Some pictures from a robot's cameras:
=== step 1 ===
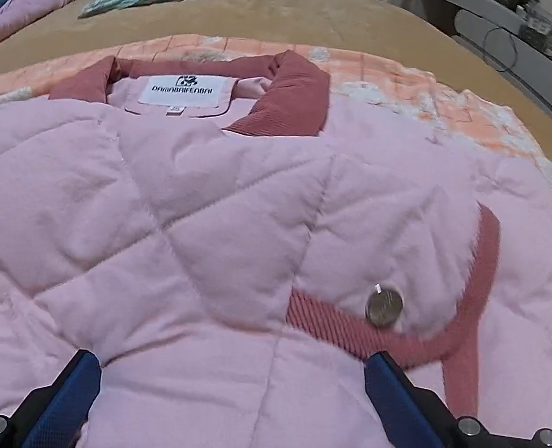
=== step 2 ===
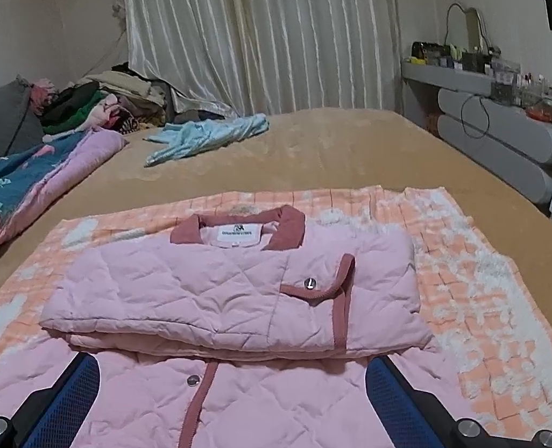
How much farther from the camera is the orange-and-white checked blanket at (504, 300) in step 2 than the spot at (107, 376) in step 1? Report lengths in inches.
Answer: 11.8 inches
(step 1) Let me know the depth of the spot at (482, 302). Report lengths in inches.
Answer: 3.9 inches
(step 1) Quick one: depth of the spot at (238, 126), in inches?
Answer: 7.9 inches
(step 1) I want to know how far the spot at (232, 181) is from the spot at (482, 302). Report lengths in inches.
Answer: 3.8 inches
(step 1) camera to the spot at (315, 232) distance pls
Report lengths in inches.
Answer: 4.2 inches
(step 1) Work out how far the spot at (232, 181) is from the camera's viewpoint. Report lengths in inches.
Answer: 4.3 inches
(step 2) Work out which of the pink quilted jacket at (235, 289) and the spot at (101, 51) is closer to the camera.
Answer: the pink quilted jacket at (235, 289)
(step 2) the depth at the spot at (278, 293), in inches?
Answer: 14.6 inches
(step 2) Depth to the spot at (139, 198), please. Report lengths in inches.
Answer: 33.5 inches
